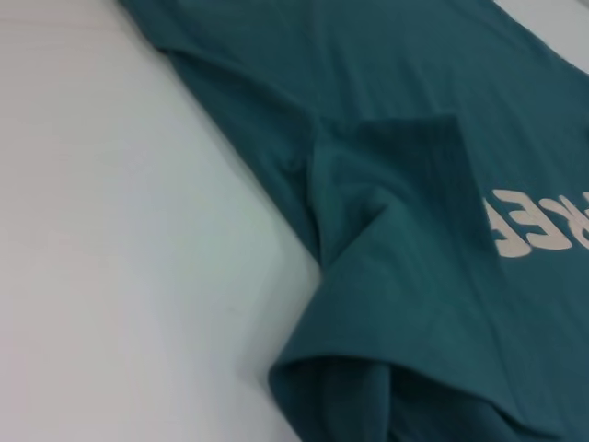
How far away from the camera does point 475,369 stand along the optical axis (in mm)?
235

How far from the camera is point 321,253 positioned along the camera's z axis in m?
0.270

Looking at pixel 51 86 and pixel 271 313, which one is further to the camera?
pixel 51 86

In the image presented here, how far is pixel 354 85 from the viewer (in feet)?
1.373

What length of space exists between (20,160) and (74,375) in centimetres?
11.2

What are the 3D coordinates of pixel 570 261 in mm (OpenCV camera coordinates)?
(167, 22, 336)

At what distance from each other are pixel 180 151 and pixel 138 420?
0.150 m

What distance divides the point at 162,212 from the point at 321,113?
5.99 inches

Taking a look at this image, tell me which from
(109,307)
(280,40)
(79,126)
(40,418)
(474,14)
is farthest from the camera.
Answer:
(474,14)

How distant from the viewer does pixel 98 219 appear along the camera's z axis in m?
0.243

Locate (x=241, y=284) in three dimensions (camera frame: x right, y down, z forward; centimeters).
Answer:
(-2.0, 2.6, 24.3)

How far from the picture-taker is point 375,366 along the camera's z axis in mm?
216

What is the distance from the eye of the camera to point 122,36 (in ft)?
1.180

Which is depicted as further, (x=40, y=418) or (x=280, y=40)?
(x=280, y=40)

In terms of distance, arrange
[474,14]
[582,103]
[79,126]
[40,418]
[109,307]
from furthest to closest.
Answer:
[474,14], [582,103], [79,126], [109,307], [40,418]

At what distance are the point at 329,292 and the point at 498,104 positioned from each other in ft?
1.055

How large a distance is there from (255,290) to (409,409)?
0.258 feet

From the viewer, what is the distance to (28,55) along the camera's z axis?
1.021ft

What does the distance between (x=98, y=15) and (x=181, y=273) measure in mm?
220

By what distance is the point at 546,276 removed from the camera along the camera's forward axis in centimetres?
31.8

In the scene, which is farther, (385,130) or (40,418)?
(385,130)

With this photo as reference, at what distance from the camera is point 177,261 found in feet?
0.789

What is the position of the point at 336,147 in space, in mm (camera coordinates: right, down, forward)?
(29, -46, 337)
